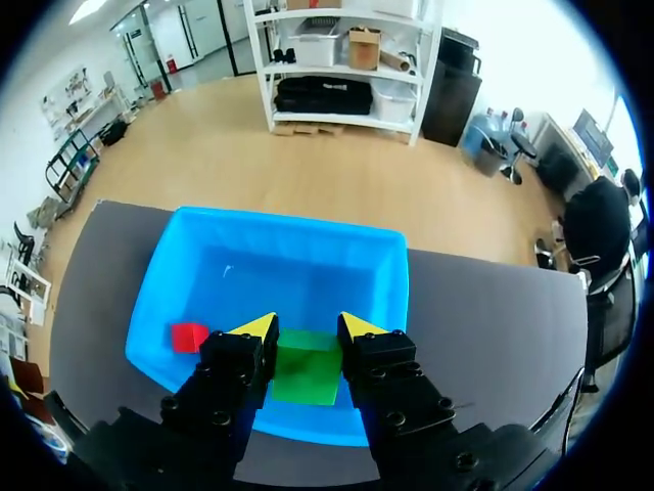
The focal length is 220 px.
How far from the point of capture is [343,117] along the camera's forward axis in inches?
54.35

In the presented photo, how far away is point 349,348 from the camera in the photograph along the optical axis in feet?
0.278

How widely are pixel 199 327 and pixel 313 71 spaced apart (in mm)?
1426

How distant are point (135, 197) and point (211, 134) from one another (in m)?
0.889

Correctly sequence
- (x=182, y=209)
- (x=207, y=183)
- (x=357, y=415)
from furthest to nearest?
(x=207, y=183), (x=182, y=209), (x=357, y=415)

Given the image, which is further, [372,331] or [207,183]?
[207,183]

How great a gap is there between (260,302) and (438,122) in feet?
5.760

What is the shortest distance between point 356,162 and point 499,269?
1.244 meters

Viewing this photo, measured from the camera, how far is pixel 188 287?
217 mm

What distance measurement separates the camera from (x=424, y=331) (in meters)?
0.191

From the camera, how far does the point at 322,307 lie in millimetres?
211

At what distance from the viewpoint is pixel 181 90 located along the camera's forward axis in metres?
2.611

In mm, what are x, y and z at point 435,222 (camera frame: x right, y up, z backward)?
(677, 91, -1087)

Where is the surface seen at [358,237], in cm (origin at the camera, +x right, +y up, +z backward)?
(3.5, 0.1, -17.6)

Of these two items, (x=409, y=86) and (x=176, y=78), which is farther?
(x=176, y=78)

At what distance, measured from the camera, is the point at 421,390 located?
0.053 m

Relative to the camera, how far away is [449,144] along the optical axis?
1.427 meters

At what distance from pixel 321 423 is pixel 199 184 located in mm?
1550

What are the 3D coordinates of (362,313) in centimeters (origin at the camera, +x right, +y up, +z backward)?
(4.7, -7.5, -20.5)

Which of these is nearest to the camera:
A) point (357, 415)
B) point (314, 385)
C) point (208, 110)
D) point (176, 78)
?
point (314, 385)

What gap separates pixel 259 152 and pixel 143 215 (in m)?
1.278

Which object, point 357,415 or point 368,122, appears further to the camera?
point 368,122

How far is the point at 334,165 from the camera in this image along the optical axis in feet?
4.352
